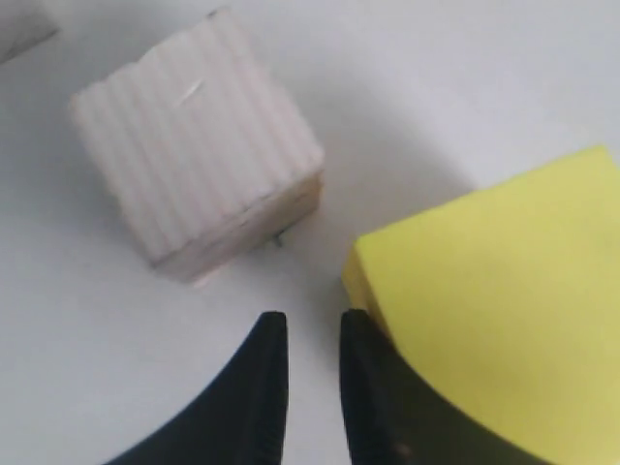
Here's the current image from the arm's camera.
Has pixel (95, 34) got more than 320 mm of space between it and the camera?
No
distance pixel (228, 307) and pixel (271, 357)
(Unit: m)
0.074 m
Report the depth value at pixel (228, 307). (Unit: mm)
163 mm
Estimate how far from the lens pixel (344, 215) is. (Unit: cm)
16.9 cm
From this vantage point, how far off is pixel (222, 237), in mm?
130 mm
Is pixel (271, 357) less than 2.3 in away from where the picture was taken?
No
